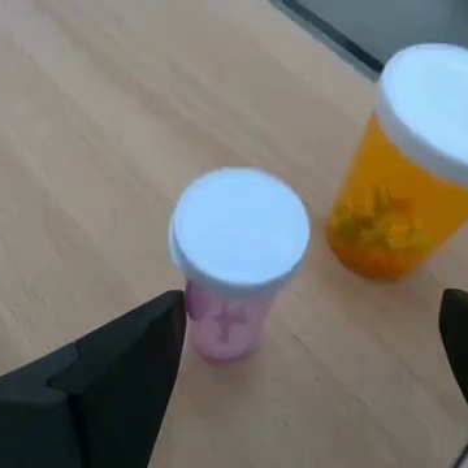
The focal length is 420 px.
Q1. To get the pink bottle at x=235, y=260 sliding away from the orange bottle at x=436, y=164, which side of it do I hit, left or right, camera view?
A1. right

Q2. In a mirror-image copy of this photo, is the orange bottle at x=436, y=164 to the left or right of the pink bottle at x=235, y=260?
A2. left

